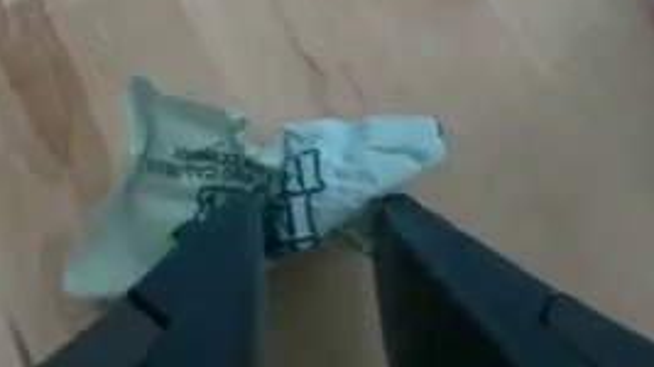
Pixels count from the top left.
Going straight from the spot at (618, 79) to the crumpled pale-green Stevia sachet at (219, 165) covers 6.4 centimetres.
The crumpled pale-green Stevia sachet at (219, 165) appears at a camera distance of 10.8 centimetres.
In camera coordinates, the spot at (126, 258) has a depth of 11.1 centimetres.
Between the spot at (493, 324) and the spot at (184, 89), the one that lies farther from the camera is the spot at (184, 89).
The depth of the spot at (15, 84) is 12.4 centimetres.
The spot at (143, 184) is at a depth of 11.0 centimetres.
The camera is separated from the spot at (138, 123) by 11.7 centimetres.
